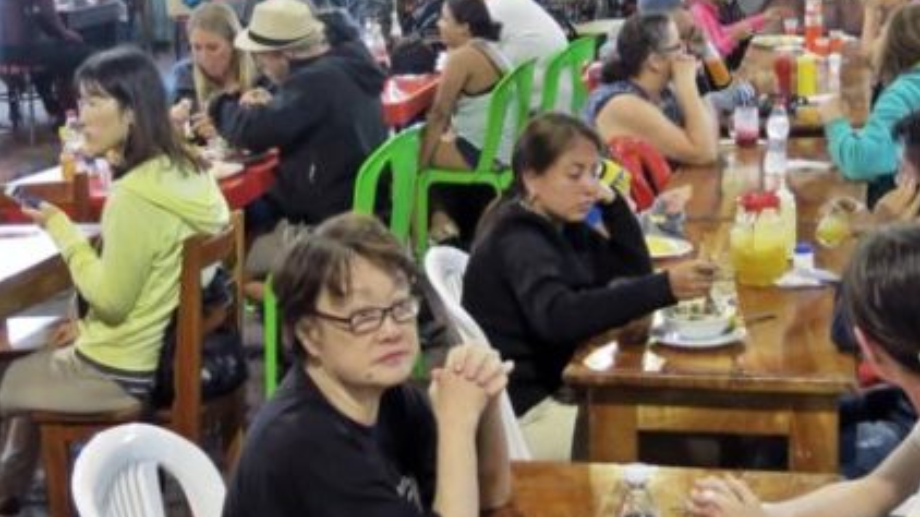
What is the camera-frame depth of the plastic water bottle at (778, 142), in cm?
575.0
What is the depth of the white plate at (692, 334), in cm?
408.6
